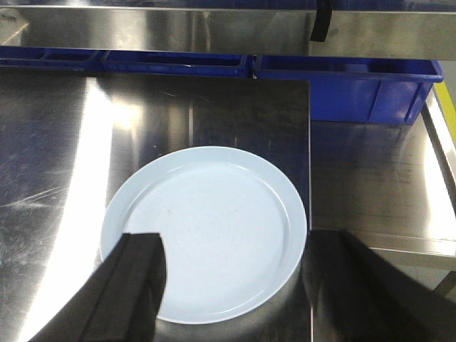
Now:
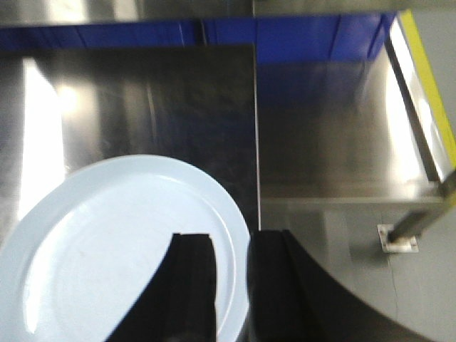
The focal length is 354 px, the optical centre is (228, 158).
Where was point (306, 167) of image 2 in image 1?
[342, 213]
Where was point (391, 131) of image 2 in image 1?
[427, 189]
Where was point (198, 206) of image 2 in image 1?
[261, 187]
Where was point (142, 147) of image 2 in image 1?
[216, 146]
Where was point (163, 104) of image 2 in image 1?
[234, 117]
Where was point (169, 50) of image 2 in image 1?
[240, 82]
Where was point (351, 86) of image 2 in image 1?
[388, 146]
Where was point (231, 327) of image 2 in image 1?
[286, 273]
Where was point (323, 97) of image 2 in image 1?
[361, 153]
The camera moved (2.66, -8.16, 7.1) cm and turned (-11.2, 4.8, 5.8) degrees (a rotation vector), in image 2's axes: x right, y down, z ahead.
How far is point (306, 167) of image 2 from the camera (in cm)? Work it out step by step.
Same point in image 1: (342, 213)
Lens distortion: small
Corrected for the turn = (342, 213) rotated by (11.2, -4.8, -5.8) degrees = (311, 133)
Disparity in y = 133 − 167 = -34 px
Pixels from centre = 133 − 158 = -25 px
Depth = (focal length × move down − pixels from centre × move ahead) / disparity = (354 × (-8.16) − (-25) × 7.1) / (-34) = (-2888.64 − (-177.5)) / (-34) = -2711.14 / (-34) = 79.7 cm
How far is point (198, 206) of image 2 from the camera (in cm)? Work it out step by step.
Same point in image 1: (261, 187)
Lens distortion: small
Corrected for the turn = (261, 187) rotated by (11.2, -4.8, -5.8) degrees = (231, 116)
Disparity in y = 116 − 206 = -90 px
Pixels from centre = 116 − 158 = -42 px
Depth = (focal length × move down − pixels from centre × move ahead) / disparity = (354 × (-8.16) − (-42) × 7.1) / (-90) = (-2888.64 − (-298.2)) / (-90) = -2590.44 / (-90) = 28.8 cm
